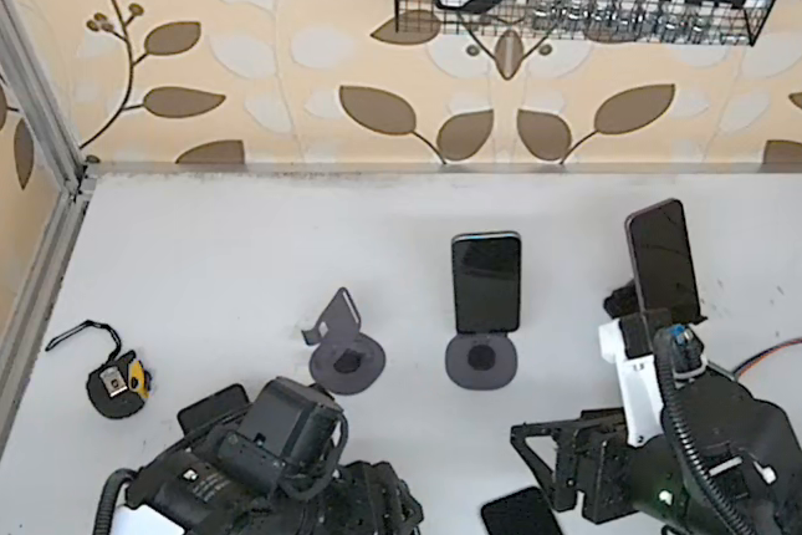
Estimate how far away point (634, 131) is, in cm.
121.8
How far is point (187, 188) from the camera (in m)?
1.232
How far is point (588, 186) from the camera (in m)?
1.230
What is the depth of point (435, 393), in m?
1.016
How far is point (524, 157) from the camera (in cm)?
126.0
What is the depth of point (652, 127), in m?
1.215
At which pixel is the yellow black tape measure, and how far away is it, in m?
(127, 382), 0.989 m
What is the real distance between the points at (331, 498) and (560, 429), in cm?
19.7
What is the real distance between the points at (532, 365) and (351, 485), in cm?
36.2
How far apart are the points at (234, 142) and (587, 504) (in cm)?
79.4
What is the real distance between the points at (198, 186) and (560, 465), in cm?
76.6
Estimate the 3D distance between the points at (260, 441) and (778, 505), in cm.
34.0
